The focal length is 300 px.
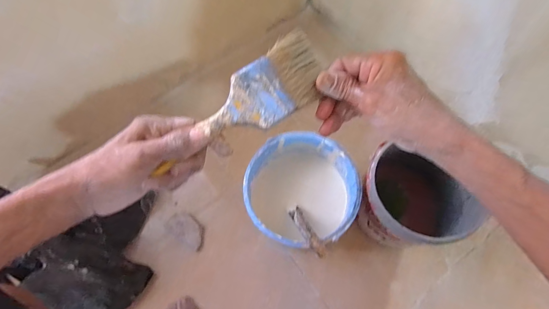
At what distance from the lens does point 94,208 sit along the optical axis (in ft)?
0.875

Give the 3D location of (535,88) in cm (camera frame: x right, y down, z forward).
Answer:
(41.2, -10.5, 47.1)

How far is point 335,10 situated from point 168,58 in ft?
1.358

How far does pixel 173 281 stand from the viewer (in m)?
0.604

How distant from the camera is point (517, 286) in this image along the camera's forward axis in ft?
1.811

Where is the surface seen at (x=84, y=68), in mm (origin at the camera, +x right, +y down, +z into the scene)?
(-348, -157, 547)

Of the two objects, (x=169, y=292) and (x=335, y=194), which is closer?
(x=335, y=194)

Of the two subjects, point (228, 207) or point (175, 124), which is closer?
point (175, 124)

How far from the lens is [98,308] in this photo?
55.3cm

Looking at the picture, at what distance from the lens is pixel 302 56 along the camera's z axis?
0.283 metres

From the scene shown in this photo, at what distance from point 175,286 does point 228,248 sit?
0.127 m

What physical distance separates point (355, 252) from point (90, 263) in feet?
1.632

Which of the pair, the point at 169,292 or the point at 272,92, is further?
the point at 169,292

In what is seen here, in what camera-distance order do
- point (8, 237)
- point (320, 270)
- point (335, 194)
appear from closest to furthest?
point (8, 237) < point (335, 194) < point (320, 270)

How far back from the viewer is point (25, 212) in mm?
234

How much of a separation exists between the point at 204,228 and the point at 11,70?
43.9 centimetres

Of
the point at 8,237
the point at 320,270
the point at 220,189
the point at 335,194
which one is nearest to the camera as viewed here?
the point at 8,237

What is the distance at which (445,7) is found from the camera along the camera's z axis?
1.635 feet

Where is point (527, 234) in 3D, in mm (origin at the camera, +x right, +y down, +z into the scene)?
(196, 62, 231)

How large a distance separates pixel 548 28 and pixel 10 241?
649 mm

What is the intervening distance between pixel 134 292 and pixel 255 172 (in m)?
0.338

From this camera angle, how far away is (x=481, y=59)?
514 millimetres

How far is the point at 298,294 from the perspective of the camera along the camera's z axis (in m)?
0.587
